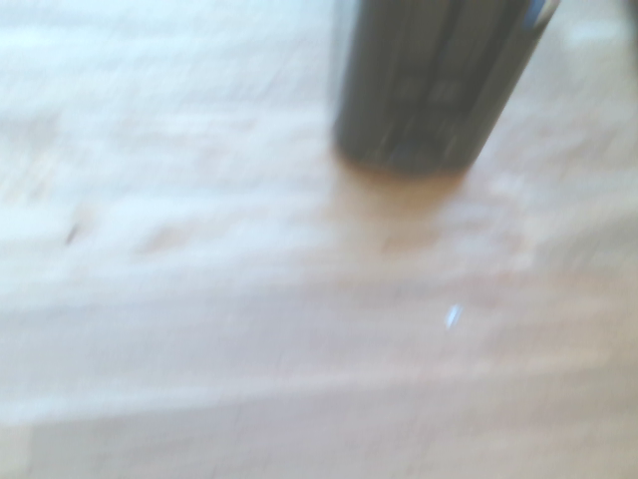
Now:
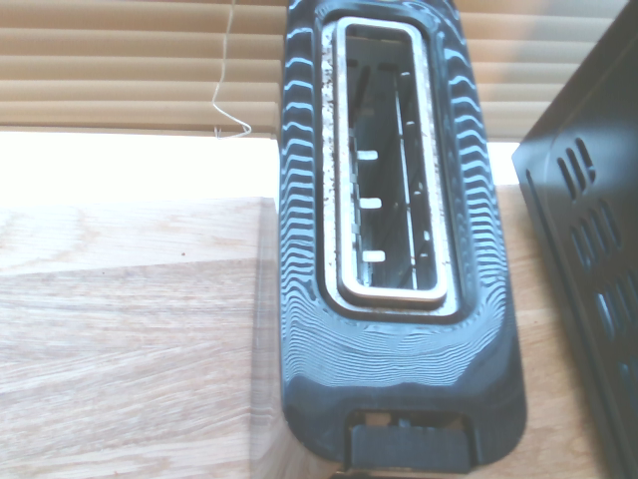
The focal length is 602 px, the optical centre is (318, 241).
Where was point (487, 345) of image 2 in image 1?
out of view
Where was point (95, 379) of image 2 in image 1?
[201, 38]
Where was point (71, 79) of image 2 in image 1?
out of view
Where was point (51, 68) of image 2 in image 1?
out of view
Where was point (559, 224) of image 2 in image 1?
out of view
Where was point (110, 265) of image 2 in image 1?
out of view
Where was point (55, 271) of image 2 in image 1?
out of view
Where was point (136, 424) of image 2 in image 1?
[238, 76]
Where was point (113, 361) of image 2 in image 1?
[216, 26]
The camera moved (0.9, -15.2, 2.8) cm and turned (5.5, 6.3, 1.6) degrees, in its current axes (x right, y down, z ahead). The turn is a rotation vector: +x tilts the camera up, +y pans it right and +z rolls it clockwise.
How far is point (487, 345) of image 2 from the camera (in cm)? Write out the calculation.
Match in image 1: out of view, so can't triangulate
Depth ≈ 19.3 cm
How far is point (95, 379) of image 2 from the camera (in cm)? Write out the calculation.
Match in image 1: (201, 38)
Lens distortion: small
With the camera's turn undone = (201, 38) rotated by (-5.5, -6.3, -1.6) degrees = (130, 100)
Shift in y = 100 - 379 = -279 px
Pixels from centre = 100 - 241 = -141 px
Depth = (focal length * move down - pixels from centre * move ahead) / shift = (602 * (-15.2) - (-141) * 2.8) / (-279) = (-9150.4 - (-394.8)) / (-279) = -8755.6 / (-279) = 31.4 cm
